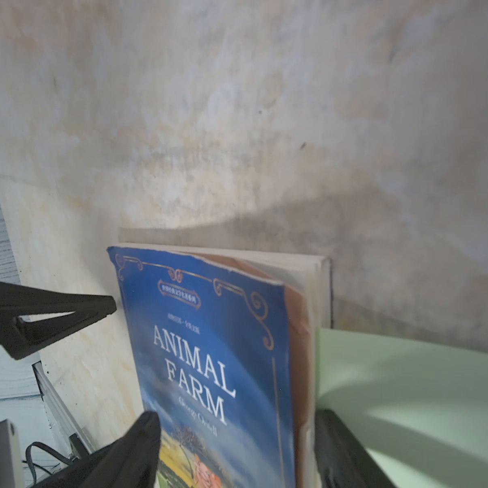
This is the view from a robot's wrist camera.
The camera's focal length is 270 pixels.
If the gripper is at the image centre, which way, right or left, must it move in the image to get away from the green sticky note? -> Left
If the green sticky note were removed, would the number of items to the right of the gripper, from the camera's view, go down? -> Yes
